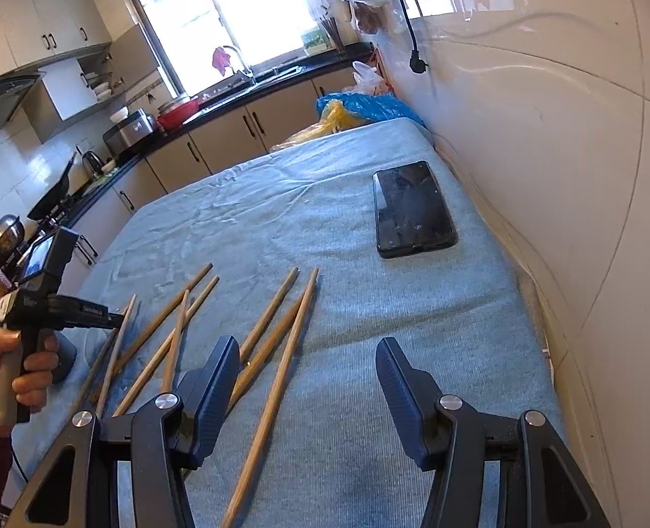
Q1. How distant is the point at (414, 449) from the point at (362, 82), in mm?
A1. 1279

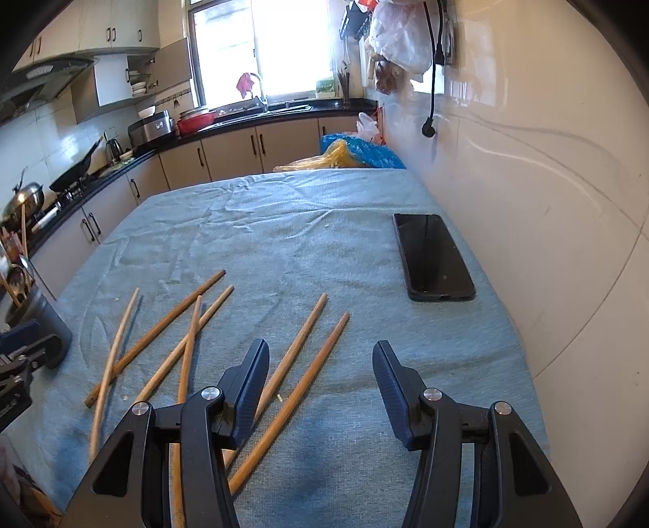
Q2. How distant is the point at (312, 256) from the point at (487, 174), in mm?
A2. 356

